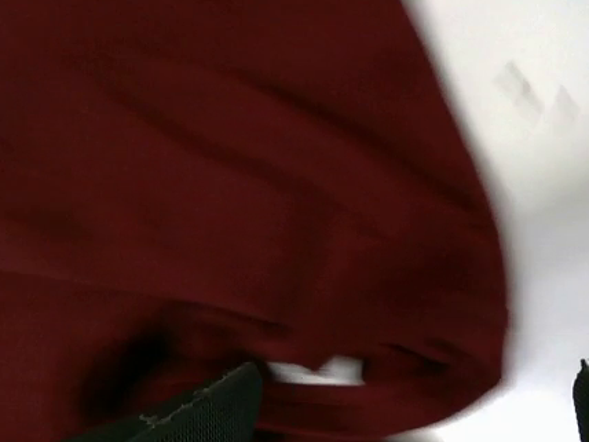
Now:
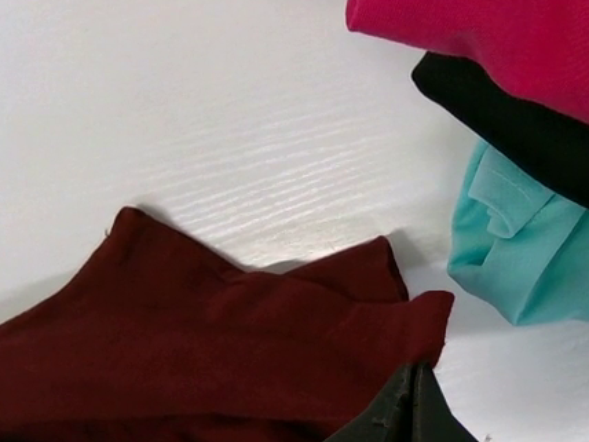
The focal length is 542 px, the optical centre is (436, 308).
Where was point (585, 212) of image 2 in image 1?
out of view
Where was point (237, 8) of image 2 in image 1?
out of view
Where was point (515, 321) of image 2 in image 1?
out of view
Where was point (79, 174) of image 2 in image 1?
out of view
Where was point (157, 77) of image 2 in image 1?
out of view
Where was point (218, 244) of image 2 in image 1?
out of view
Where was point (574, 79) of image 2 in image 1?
out of view
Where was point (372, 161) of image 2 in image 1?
out of view
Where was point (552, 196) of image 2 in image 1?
out of view
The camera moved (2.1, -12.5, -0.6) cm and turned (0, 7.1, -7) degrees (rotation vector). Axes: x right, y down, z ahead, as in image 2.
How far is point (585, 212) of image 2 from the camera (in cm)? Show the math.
Match in image 1: out of view, so can't triangulate
Depth ~ 17.4 cm
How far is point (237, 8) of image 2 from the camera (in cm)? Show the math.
Match in image 1: out of view, so can't triangulate
Depth ~ 21.2 cm
